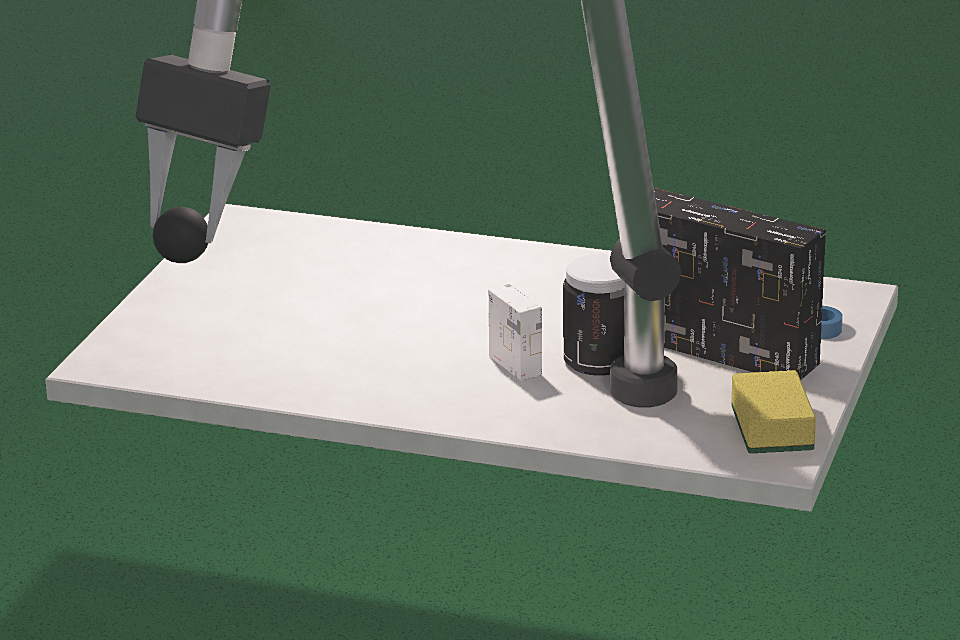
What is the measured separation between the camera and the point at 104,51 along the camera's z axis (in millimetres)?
5803

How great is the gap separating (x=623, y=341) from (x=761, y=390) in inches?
7.29

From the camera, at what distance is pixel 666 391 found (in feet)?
9.816

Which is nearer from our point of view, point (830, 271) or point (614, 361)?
point (614, 361)

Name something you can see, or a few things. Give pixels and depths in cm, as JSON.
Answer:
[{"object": "sponge", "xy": [773, 412], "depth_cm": 289.9}, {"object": "jar", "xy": [592, 315], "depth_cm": 302.6}]

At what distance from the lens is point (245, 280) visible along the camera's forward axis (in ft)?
10.823

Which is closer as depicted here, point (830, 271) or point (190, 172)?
point (830, 271)

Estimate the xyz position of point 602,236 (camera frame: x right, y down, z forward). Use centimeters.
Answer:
(22.1, -15.1, 493.2)

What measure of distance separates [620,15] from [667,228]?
0.341 meters

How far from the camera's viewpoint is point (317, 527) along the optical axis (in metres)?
4.038

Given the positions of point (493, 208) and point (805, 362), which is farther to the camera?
point (493, 208)

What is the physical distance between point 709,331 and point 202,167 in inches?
91.48

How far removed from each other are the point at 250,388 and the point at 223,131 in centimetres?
46.3

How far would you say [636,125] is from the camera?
285.3 centimetres

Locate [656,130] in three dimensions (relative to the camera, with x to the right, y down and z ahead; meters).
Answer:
(0.346, -0.372, 5.369)

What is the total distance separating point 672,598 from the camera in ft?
12.628

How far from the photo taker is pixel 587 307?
3.023 m

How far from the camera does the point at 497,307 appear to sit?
3062 mm
